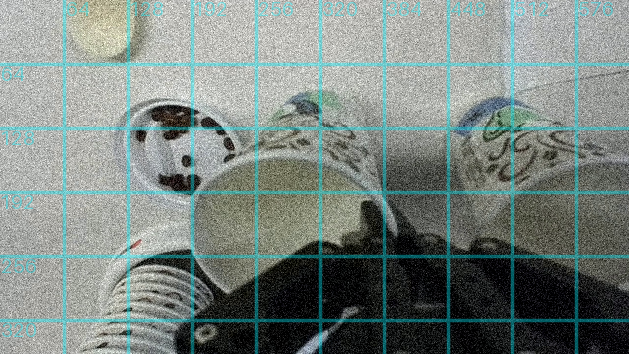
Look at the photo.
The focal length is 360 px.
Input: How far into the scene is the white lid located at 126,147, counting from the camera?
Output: About 0.262 m
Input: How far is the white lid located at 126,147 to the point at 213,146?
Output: About 0.062 m
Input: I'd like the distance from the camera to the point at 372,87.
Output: About 0.240 m
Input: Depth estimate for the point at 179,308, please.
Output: About 0.282 m
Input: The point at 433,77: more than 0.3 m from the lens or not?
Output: No
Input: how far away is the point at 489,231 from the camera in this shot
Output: About 0.163 m
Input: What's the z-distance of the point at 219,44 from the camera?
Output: About 0.228 m
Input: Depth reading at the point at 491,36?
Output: About 0.219 m
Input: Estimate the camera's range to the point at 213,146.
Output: About 0.264 m
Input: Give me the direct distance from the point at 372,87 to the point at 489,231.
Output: About 0.122 m
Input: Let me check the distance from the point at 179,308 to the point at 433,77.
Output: About 0.253 m
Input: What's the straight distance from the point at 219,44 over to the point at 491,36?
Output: About 0.168 m
